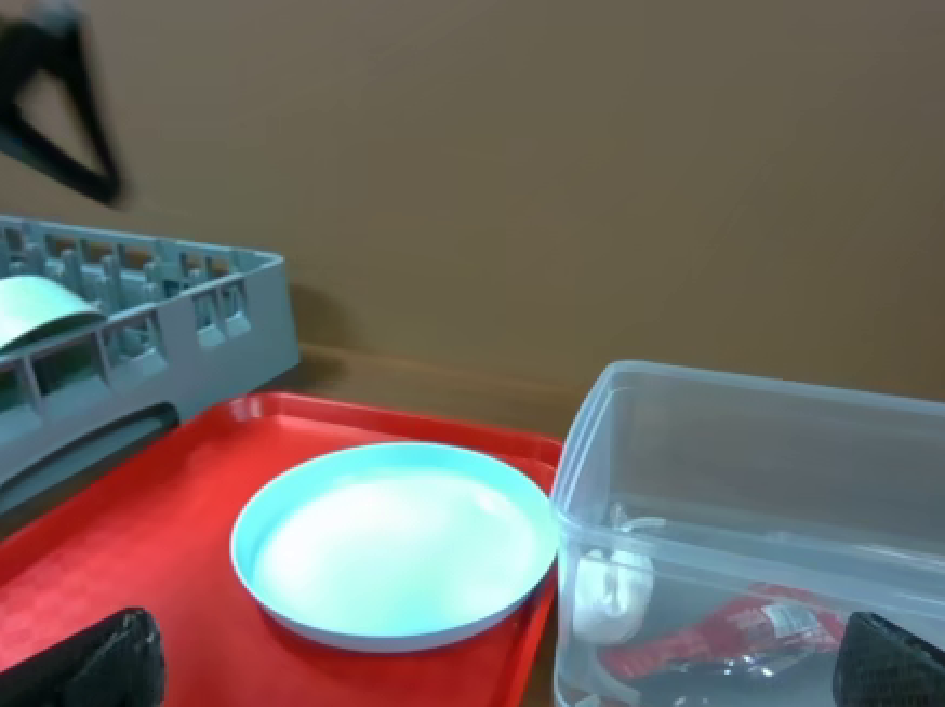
The plate at <392, 541> lies at roughly 41.5 cm from the camera.
The left/right displacement of the plate at <392, 541> relative to the tool tip is 6.5 cm left.
